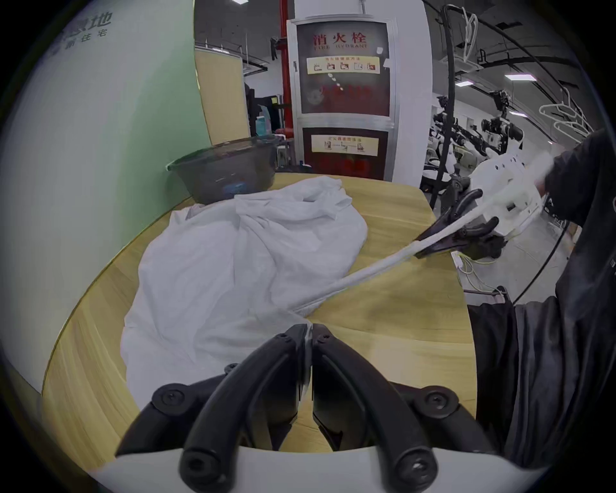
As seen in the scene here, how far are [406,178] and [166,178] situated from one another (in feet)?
4.948

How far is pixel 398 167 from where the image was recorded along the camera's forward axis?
117.5 centimetres

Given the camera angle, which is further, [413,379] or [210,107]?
[210,107]

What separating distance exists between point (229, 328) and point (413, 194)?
571 millimetres

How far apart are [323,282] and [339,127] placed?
1.140 m

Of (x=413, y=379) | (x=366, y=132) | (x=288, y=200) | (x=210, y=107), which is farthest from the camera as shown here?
(x=366, y=132)

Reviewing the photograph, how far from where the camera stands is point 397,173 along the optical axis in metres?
1.183

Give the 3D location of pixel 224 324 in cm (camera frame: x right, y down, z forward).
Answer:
(-10.4, 9.5, 19.8)

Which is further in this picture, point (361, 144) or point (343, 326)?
point (361, 144)

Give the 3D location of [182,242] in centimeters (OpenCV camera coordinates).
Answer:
(-26.2, -1.1, 32.2)

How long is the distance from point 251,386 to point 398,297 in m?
0.227

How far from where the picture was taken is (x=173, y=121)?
1.383 ft

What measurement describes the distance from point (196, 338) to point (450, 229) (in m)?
0.300

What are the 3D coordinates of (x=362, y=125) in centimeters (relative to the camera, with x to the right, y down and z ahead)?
(34.5, -77.0, 95.6)

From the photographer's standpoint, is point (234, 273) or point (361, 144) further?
point (361, 144)

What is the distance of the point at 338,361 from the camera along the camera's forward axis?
0.067m

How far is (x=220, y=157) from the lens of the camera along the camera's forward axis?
365mm

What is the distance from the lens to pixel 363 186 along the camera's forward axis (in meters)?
0.528

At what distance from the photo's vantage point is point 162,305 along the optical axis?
0.694 feet

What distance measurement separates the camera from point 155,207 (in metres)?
0.449

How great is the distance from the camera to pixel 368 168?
3.727 feet

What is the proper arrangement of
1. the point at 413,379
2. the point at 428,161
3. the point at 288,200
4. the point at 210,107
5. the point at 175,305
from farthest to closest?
the point at 428,161 > the point at 210,107 > the point at 288,200 > the point at 175,305 > the point at 413,379

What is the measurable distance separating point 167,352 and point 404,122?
161.1 cm
